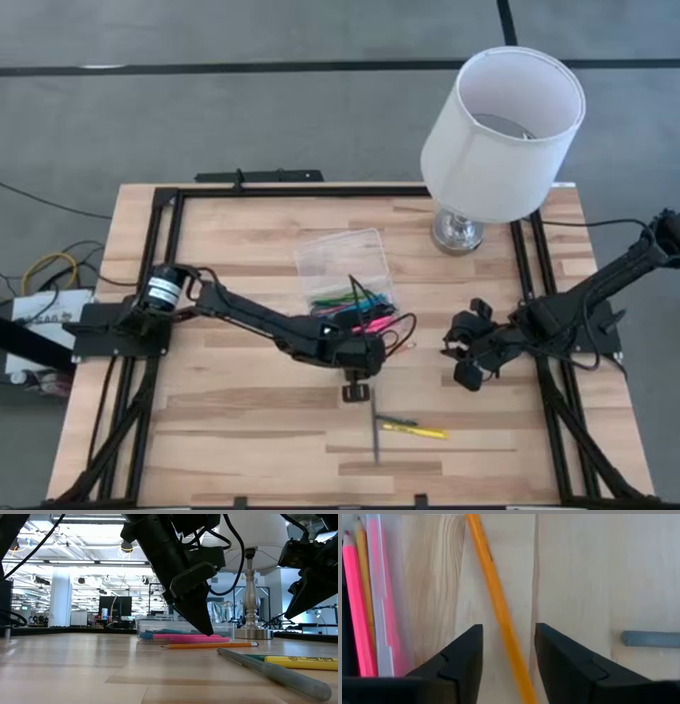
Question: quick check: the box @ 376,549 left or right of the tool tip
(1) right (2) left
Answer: 2

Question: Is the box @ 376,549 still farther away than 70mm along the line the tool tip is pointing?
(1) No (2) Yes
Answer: 1

